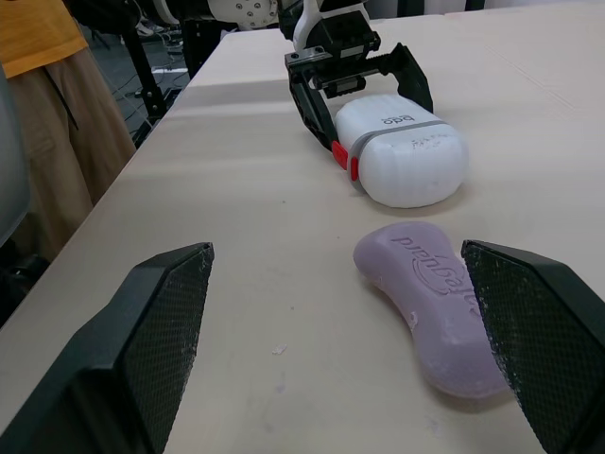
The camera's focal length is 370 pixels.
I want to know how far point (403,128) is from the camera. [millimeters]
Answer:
Roughly 235 millimeters
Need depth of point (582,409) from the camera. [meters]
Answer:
Roughly 0.060 meters
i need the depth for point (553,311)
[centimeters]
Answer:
Roughly 6.6 centimeters
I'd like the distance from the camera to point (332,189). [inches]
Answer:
Roughly 10.5 inches
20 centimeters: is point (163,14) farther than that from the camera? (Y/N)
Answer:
Y
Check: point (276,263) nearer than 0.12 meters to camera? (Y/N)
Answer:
N
